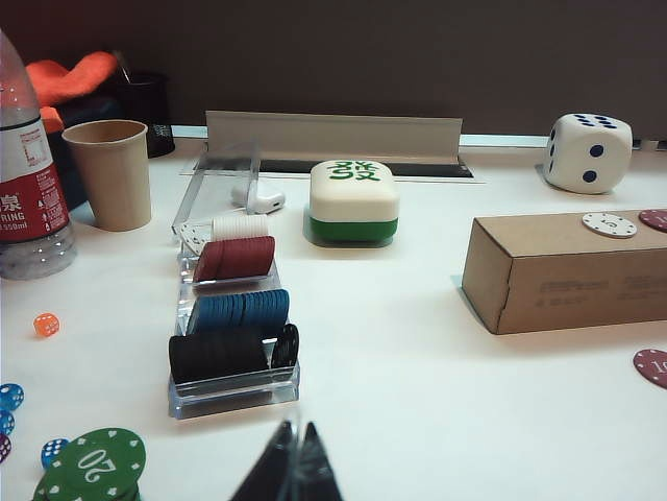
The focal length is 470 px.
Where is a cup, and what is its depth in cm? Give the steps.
Location: (107, 148)
Edge pixels: (104, 120), (109, 229)
Span in the image = √((109 - 104)² + (229 - 120)²) = 109 px
Real span ≈ 10.7 cm
Distance from the camera = focal length × real span / span in the image = 470 × 10.7 / 109 = 46.1 cm
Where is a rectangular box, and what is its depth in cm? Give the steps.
Location: (540, 273)
Edge pixels: (562, 214), (567, 327)
Span in the image = √((567 - 562)² + (327 - 214)²) = 113 px
Real span ≈ 8.7 cm
Distance from the camera = focal length × real span / span in the image = 470 × 8.7 / 113 = 36.2 cm
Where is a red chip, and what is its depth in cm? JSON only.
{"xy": [649, 360], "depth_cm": 33.2}
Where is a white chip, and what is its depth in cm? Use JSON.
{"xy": [610, 224], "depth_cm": 36.2}
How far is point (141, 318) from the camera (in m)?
0.353
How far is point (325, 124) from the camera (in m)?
0.669
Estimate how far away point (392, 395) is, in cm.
29.8
